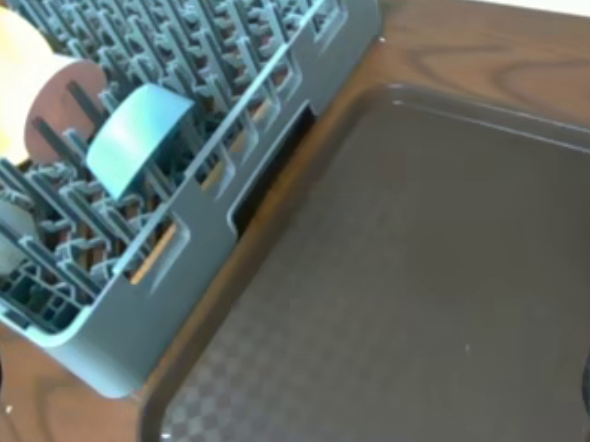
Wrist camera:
How much does the wrist need to advance for the fingertips to be even with the brown tray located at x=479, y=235? Roughly is fine.
about 345mm

The brown tray: left or right of the hand?
right

